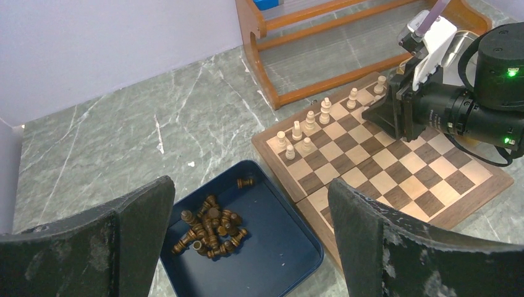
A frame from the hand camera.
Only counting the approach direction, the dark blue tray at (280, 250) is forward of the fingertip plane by 5.2 cm.
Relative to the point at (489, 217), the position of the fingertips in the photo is higher.
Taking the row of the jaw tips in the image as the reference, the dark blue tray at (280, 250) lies below it.
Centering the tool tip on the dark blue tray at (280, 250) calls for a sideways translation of 3.4 cm to the right.
